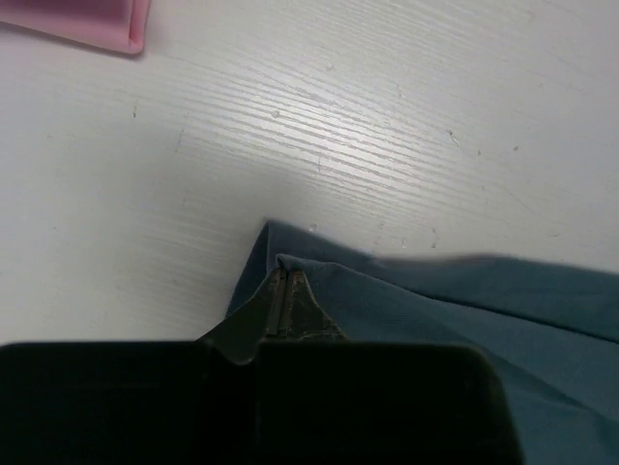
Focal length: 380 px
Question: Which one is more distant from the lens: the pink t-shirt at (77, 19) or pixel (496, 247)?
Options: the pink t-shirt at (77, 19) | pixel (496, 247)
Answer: pixel (496, 247)

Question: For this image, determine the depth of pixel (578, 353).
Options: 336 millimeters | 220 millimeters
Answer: 220 millimeters

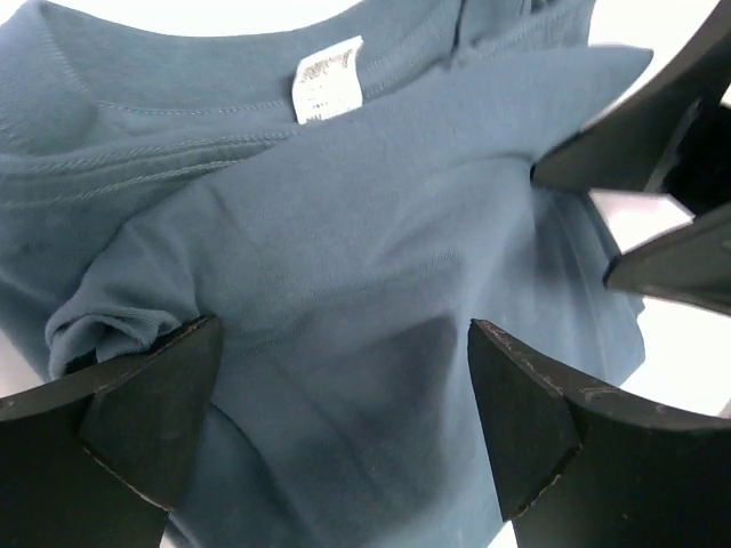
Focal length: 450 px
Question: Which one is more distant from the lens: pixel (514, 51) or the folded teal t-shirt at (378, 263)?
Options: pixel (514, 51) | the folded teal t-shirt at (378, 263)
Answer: pixel (514, 51)

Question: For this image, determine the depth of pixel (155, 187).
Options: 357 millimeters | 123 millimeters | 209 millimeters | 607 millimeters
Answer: 123 millimeters

